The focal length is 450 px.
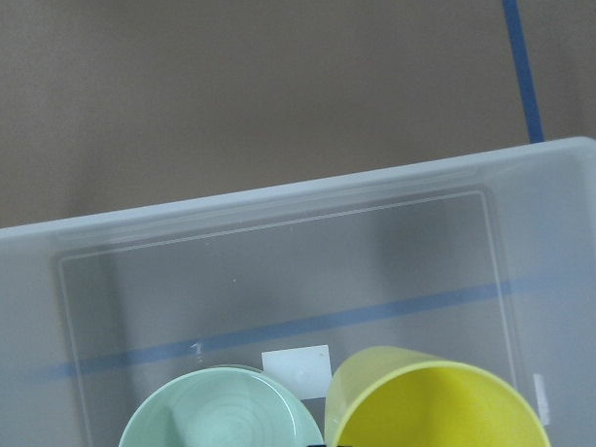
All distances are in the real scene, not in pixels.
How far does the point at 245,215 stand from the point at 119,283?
0.10 metres

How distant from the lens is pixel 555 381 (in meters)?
0.28

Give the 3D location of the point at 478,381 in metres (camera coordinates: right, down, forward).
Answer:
(0.082, 0.072, 0.204)

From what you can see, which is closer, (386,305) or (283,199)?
(283,199)

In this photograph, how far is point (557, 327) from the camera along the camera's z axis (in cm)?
26.6

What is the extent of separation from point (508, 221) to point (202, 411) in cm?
24.0

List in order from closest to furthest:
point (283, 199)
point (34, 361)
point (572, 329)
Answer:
point (283, 199) < point (572, 329) < point (34, 361)

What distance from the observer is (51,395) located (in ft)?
0.98

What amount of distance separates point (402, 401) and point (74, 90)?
0.28 meters

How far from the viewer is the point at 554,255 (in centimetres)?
25.7

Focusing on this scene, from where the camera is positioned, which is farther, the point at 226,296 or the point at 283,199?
the point at 226,296

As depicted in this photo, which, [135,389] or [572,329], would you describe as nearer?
[572,329]

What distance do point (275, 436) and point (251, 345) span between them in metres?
0.06

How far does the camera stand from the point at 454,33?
31.4 centimetres

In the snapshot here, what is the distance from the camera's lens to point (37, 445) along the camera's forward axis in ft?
0.98

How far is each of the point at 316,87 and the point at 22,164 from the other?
20.4 centimetres

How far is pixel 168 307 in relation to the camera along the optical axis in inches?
11.95

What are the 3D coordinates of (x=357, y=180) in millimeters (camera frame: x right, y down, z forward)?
(27, -20, 208)

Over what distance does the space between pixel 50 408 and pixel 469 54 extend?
37.2 cm

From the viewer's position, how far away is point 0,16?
0.30 m

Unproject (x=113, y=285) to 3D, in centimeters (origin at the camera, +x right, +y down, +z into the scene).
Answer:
(-12.4, 4.1, 30.2)

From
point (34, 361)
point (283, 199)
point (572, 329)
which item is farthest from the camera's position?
point (34, 361)

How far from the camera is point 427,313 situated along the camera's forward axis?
310 mm
